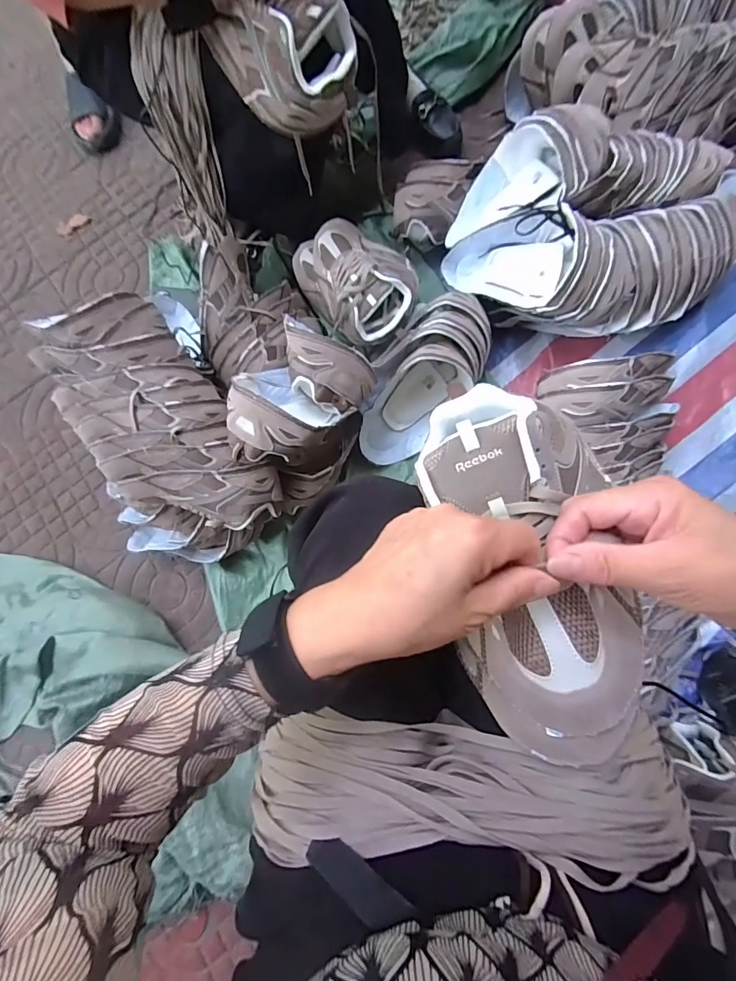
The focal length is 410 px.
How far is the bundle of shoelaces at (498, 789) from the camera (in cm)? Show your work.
Opposite edges: (253, 800), (684, 800)
Real size ≈ 32.7 cm
Size in the image = 684 − 253 = 431 px
Distance from the camera = focal length × real size / size in the image = 410 × 32.7 / 431 = 31.1 cm
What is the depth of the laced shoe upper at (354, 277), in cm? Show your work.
Opposite edges: (296, 250), (409, 318)
Real size ≈ 25.1 cm
Size in the image = √((409 − 296)² + (318 − 250)²) = 132 px
Distance from the camera = focal length × real size / size in the image = 410 × 25.1 / 132 = 78.0 cm
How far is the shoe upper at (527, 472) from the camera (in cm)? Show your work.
Opposite edges: (486, 383), (577, 766)
Real size ≈ 29.3 cm
Size in the image = √((577 − 486)² + (766 − 383)²) = 394 px
Distance from the camera = focal length × real size / size in the image = 410 × 29.3 / 394 = 30.5 cm
